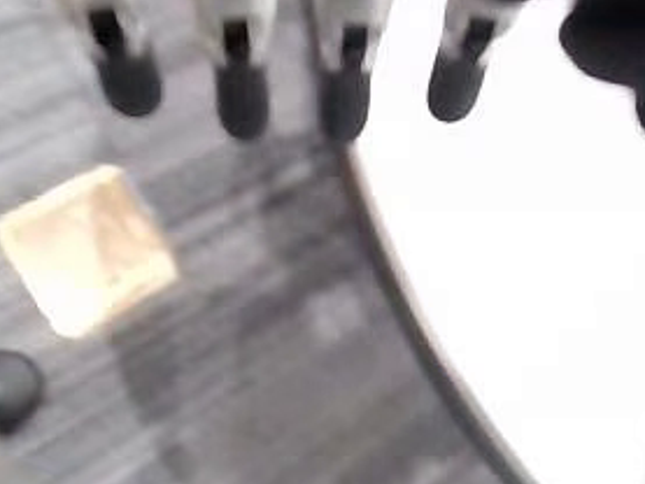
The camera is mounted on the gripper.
<question>Grasp planning: width of the small block at column 89, row 250? Use m.</question>
<answer>About 0.119 m across.</answer>
